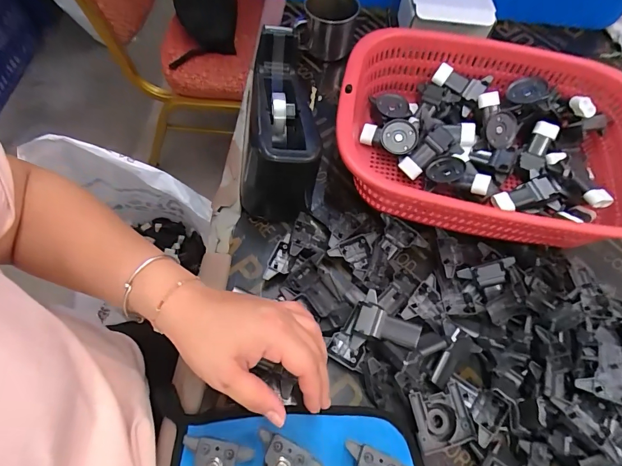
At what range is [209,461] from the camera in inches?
11.90

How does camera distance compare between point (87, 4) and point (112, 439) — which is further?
point (87, 4)

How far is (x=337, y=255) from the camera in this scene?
1.343 feet

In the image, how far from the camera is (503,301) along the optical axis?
1.271 feet

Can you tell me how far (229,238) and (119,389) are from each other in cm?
18.0

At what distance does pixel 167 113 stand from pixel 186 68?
0.155 metres

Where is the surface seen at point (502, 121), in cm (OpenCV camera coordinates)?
(22.6, -13.2, 45.8)

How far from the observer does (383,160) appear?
1.555 feet

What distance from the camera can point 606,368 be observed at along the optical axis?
356mm

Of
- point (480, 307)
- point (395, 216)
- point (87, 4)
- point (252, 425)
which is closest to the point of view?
point (252, 425)

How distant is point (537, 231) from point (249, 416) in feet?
1.091

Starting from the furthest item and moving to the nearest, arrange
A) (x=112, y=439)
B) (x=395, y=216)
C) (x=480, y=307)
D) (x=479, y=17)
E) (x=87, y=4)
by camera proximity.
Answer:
(x=87, y=4) → (x=479, y=17) → (x=395, y=216) → (x=480, y=307) → (x=112, y=439)

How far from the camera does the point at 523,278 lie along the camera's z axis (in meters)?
0.407

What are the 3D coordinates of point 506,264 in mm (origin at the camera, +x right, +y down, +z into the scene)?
(201, 32, 399)

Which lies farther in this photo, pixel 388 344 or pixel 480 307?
pixel 480 307

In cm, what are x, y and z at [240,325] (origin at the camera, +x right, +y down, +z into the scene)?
(-4.9, 6.5, 26.4)

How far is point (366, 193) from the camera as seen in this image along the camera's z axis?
41.8cm

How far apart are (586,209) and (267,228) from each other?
14.57 inches

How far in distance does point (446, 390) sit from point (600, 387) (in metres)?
0.135

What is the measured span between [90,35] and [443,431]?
186.2 cm

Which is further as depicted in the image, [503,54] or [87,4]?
[87,4]

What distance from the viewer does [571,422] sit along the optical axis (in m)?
0.331

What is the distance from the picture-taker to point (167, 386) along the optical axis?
328 mm
